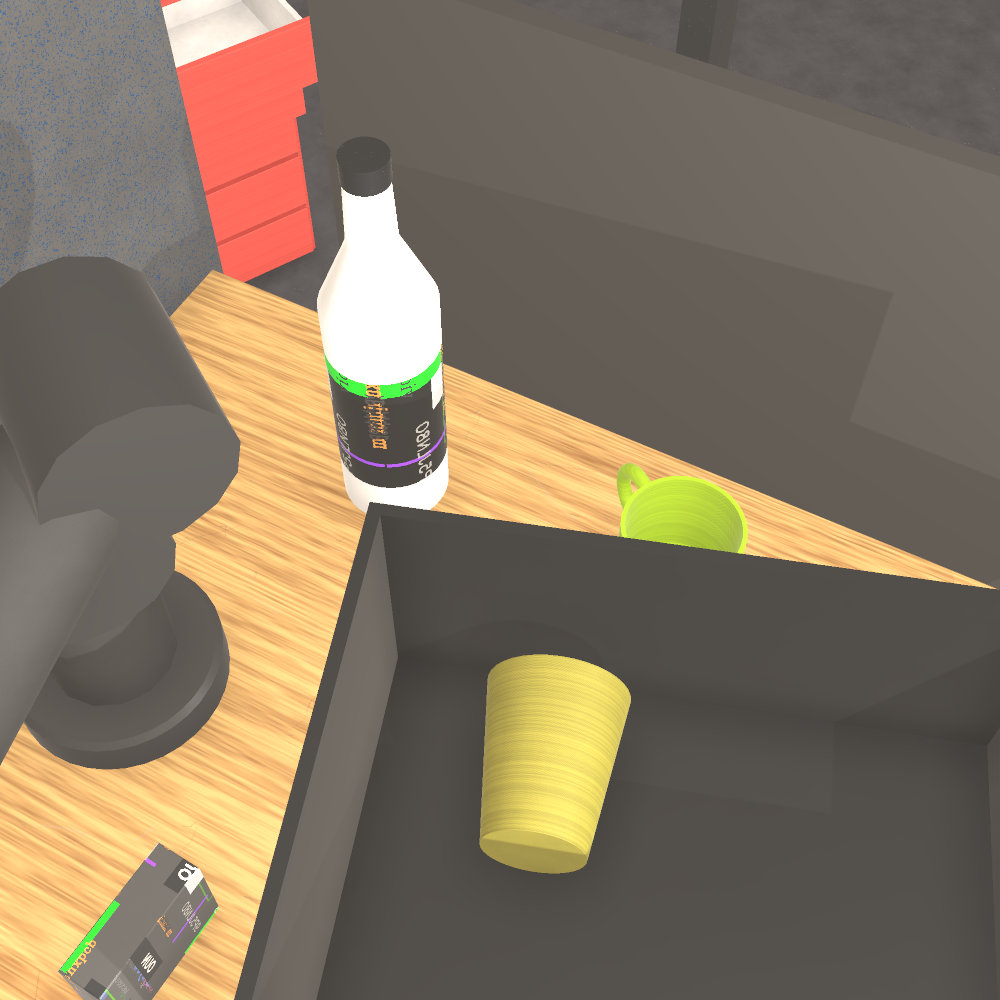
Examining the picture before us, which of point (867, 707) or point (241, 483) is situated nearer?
point (867, 707)

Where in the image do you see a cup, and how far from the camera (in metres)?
(548, 759), 0.773 metres

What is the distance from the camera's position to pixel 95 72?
0.887 meters

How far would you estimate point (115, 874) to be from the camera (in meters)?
0.820

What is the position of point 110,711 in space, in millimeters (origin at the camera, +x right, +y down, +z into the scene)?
(-242, 132, 844)

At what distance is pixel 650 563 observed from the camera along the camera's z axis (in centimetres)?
76.0

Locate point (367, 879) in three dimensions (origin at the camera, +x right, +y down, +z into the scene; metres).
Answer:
(-0.080, 0.228, 0.816)

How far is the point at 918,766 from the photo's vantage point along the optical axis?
85.8cm

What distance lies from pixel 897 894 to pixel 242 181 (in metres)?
1.532

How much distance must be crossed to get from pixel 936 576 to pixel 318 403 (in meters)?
0.467

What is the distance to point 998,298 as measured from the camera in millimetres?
1008

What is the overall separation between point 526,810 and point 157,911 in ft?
0.684

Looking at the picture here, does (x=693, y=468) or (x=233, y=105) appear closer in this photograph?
(x=693, y=468)

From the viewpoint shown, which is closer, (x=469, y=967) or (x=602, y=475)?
(x=469, y=967)

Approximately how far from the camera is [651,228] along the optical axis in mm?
1125

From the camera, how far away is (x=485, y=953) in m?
0.791

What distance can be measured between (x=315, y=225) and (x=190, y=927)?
5.371ft

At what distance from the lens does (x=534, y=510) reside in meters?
0.975
